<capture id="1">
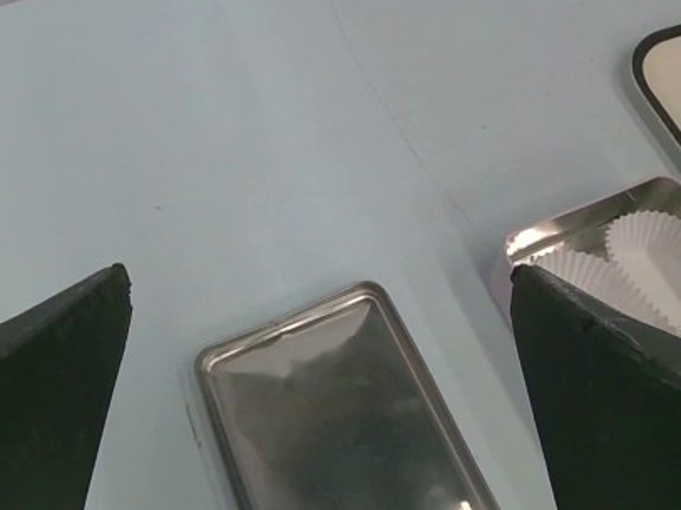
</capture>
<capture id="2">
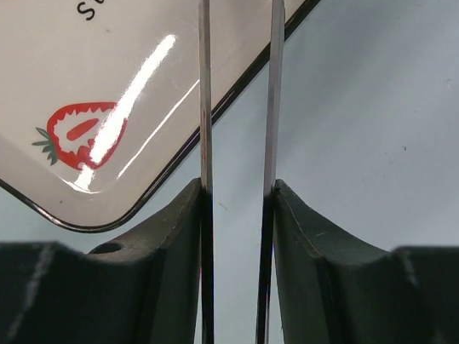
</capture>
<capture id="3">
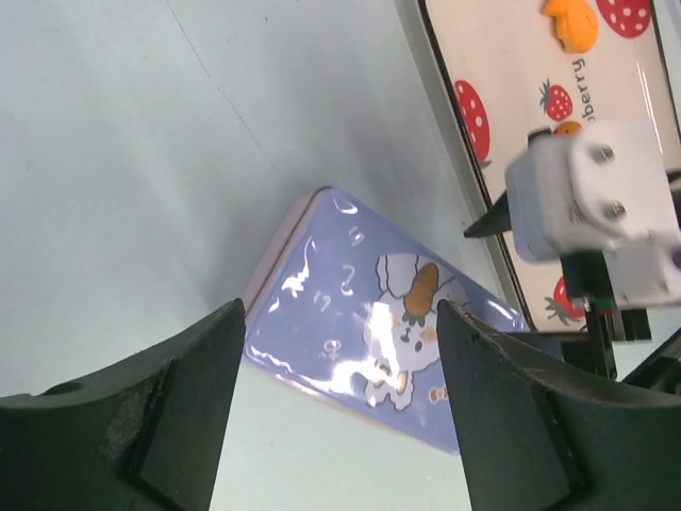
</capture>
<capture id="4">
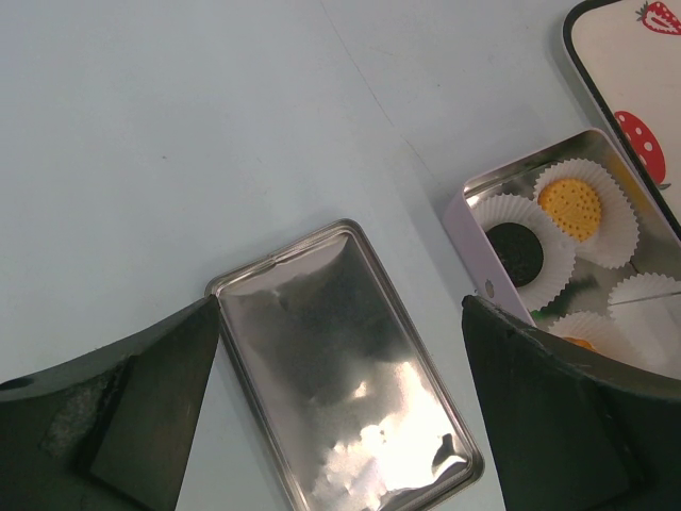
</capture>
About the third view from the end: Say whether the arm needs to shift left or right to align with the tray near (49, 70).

left

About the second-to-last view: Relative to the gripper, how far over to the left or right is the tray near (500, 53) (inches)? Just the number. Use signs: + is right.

5.3

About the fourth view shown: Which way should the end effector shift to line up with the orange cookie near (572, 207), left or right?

right

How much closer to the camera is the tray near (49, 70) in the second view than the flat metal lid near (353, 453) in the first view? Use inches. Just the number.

5.3

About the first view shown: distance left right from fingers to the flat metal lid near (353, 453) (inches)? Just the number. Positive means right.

0.7

